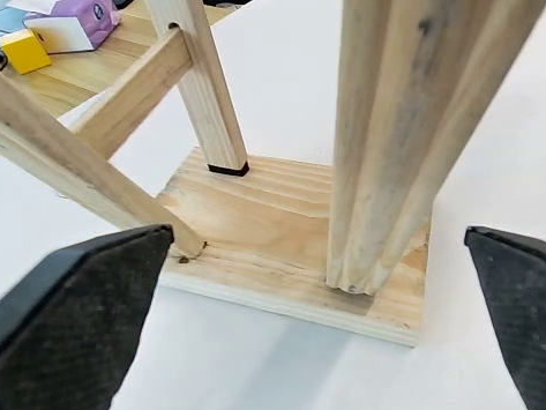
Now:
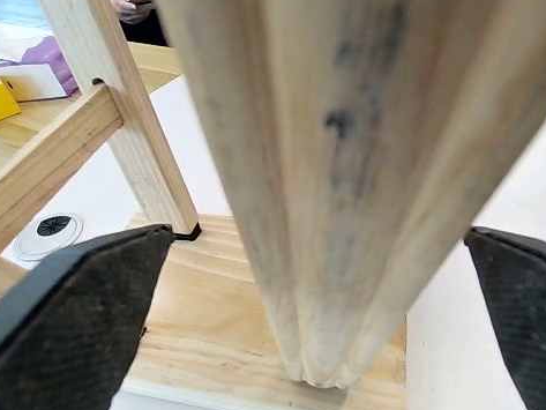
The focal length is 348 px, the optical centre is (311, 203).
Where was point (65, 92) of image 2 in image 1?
[92, 46]
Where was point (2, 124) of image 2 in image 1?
[35, 74]
